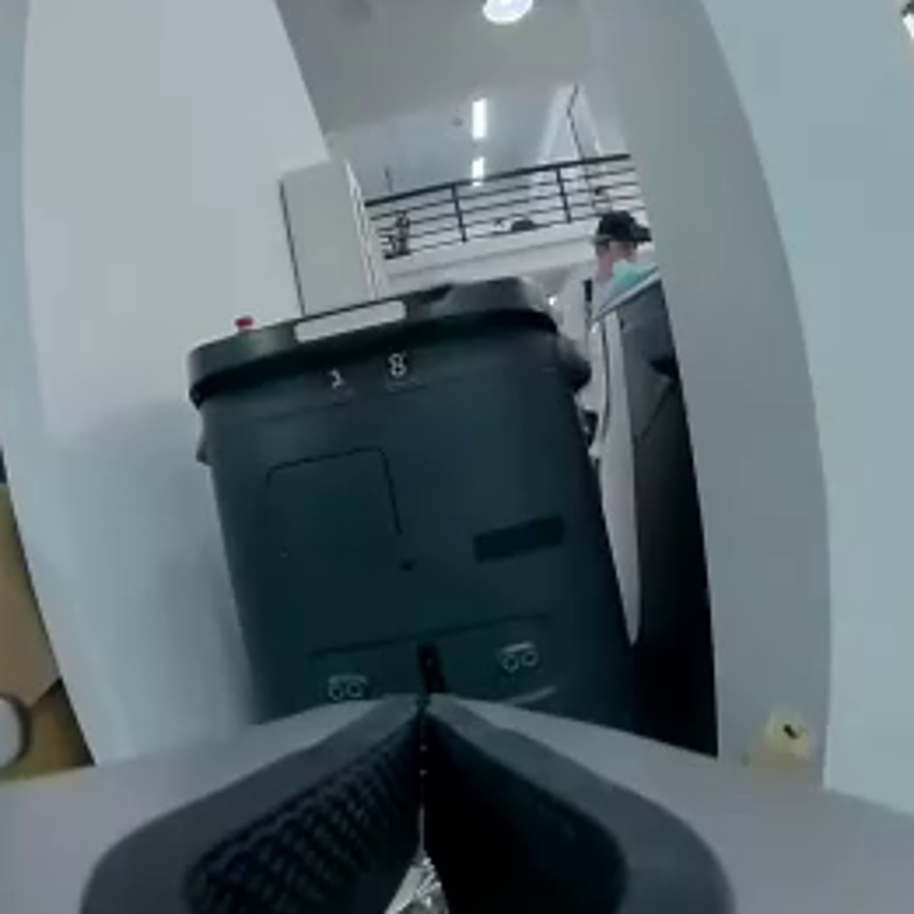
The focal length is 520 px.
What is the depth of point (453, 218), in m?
5.775
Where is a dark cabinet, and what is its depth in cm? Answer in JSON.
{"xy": [397, 502], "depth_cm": 64.8}
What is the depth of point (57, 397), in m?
0.615
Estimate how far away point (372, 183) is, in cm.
590.6
